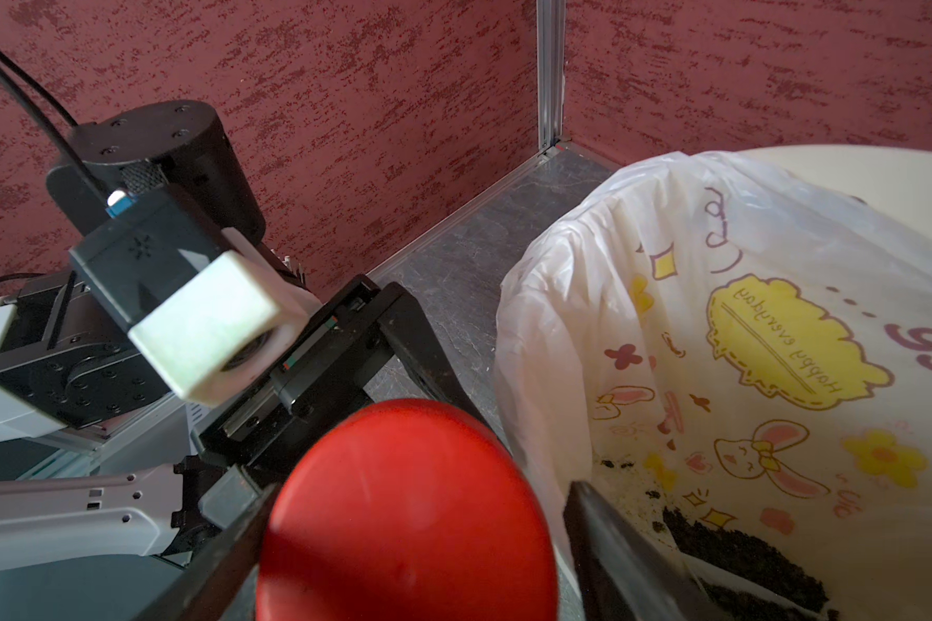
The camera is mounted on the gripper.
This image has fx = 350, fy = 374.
Prompt: Tell me how much farther the gripper must advance to line up with the white bag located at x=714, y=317. [millimetres] Reply in plain English.
Response: Something like 154 millimeters.

Prompt: How should I move, left or right, to get my gripper in line with the white bag? Reply in plain English.
Response: I'm going with right.

Prompt: tool tip to the red lid, distance please
[millimetres] Reply in plain English.
Response: Roughly 24 millimeters.

